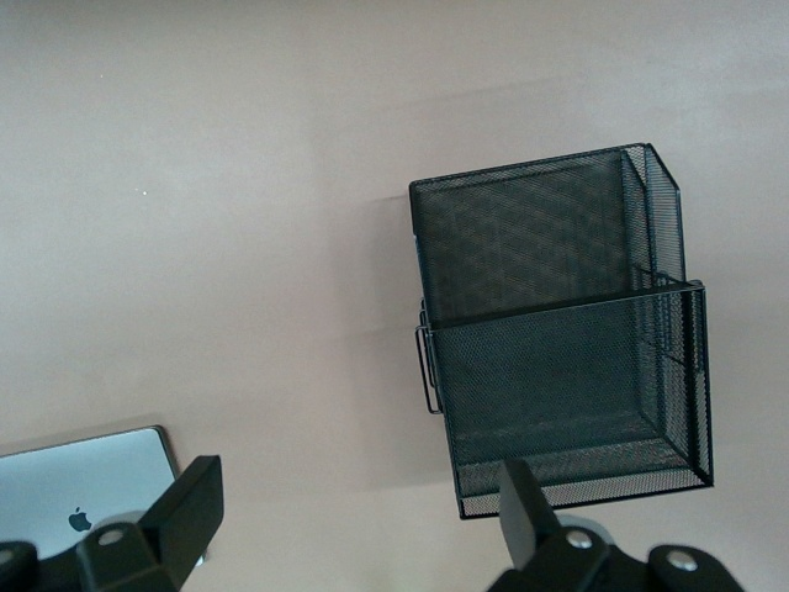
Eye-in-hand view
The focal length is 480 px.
Q1. Please estimate the real-world length of the basket, taking its longest visible dimension. Answer in a sentence.
A1. Judging from the image, the basket is about 370 mm long.

Q2. The basket — how wide is it in reality? Answer in a sentence.
A2. The width across the basket works out to 260 mm.

Q3. Measure the silver laptop located at [72, 487] to the basket located at [562, 327], straight line. Answer in a sentence.
A3. The direct distance between the silver laptop located at [72, 487] and the basket located at [562, 327] works out to 681 mm.

